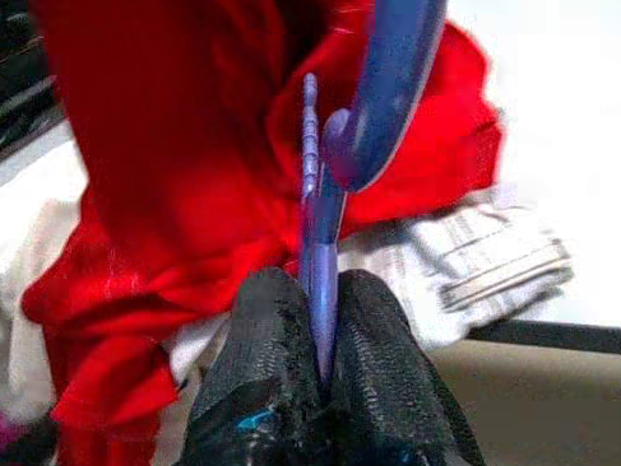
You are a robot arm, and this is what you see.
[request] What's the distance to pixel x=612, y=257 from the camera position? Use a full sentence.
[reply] Pixel x=612, y=257 sits 0.233 meters from the camera.
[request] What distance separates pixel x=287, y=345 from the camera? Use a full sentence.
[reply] Relative to the camera, pixel x=287, y=345 sits at a depth of 0.068 meters.
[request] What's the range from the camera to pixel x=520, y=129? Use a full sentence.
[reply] The camera is separated from pixel x=520, y=129 by 0.343 meters.
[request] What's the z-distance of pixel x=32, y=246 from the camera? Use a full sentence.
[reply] Measured from the camera, pixel x=32, y=246 is 0.401 meters away.
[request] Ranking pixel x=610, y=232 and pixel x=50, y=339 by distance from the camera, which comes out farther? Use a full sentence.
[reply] Looking at pixel x=610, y=232 and pixel x=50, y=339, the one further back is pixel x=50, y=339.
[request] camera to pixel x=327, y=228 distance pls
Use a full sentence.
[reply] Pixel x=327, y=228 sits 0.084 meters from the camera.
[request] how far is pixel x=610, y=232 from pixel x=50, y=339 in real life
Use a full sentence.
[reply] In the real scene, pixel x=50, y=339 and pixel x=610, y=232 are separated by 0.301 meters, point to point.
